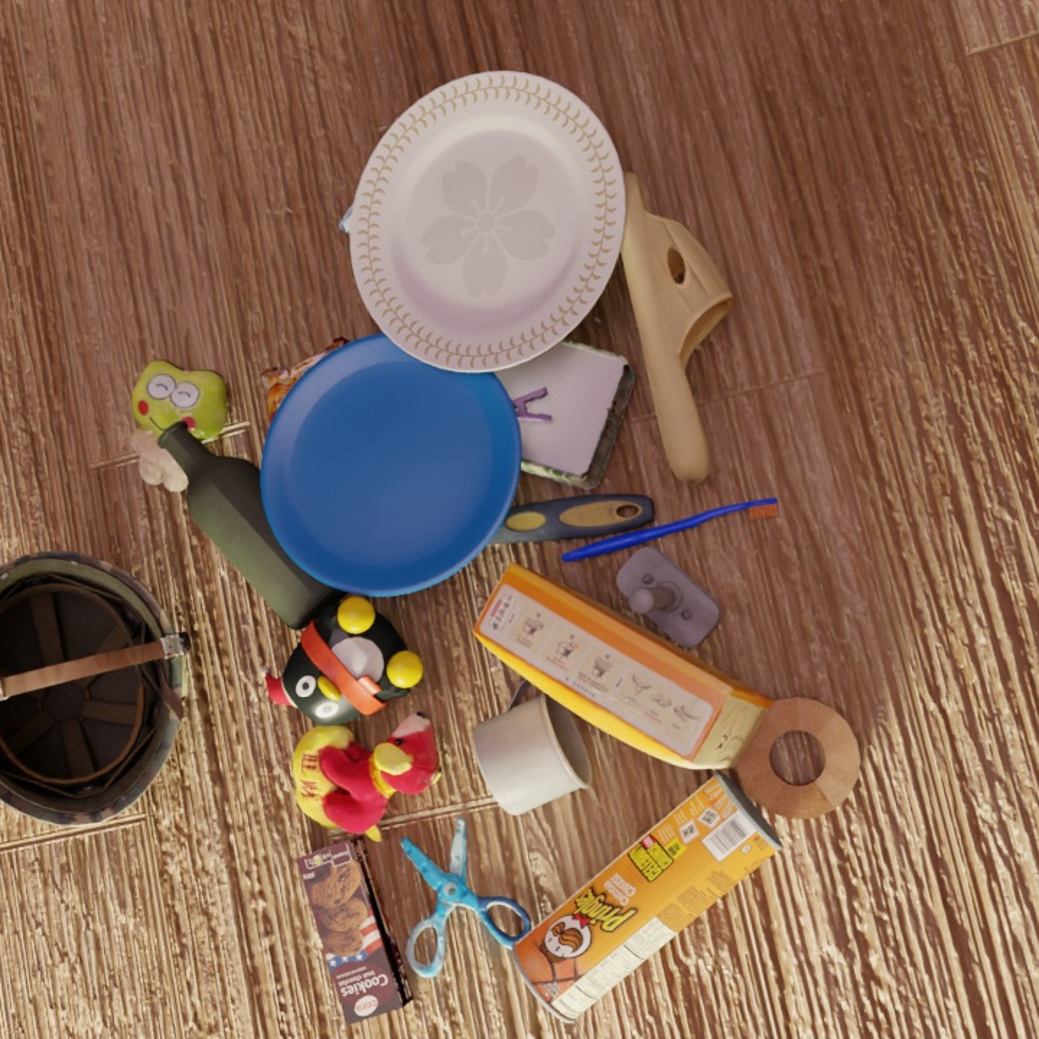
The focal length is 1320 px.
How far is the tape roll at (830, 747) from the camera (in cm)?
103.8
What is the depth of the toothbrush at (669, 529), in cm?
108.7
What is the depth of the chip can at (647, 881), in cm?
103.1
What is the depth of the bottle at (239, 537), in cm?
113.9
